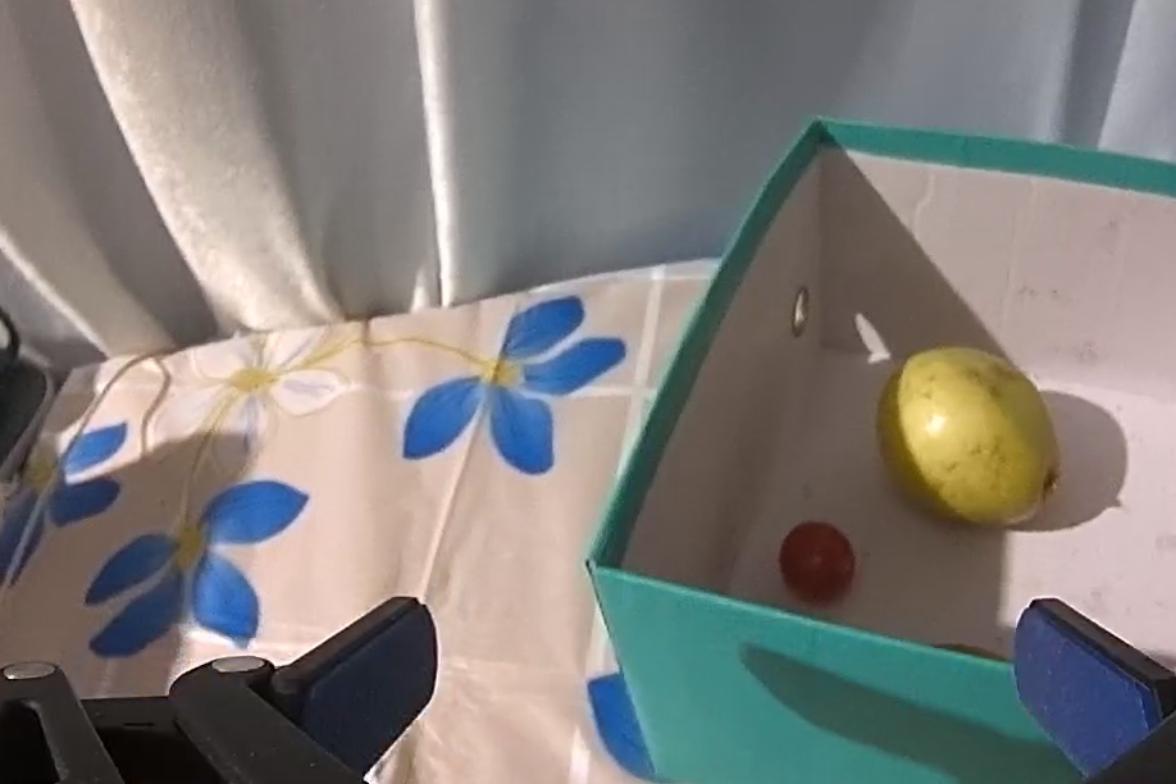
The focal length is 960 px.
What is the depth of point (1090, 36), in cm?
43.5
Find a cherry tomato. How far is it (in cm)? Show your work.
Location: (819, 560)
Opposite edges: (778, 564), (857, 564)
Apparent size = 857 - 778 = 79 px
Real size ≈ 2.7 cm
Distance = focal length × real size / apparent size = 960 × 2.7 / 79 = 32.8 cm
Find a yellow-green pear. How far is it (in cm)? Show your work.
Location: (966, 436)
Opposite edges: (879, 436), (1056, 436)
Apparent size = 1056 - 879 = 177 px
Real size ≈ 5.9 cm
Distance = focal length × real size / apparent size = 960 × 5.9 / 177 = 32.0 cm
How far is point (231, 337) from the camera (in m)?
0.455
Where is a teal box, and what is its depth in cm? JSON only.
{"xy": [797, 673], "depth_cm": 19.9}
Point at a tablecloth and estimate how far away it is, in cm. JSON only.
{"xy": [310, 455], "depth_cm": 38.2}
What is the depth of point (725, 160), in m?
0.440
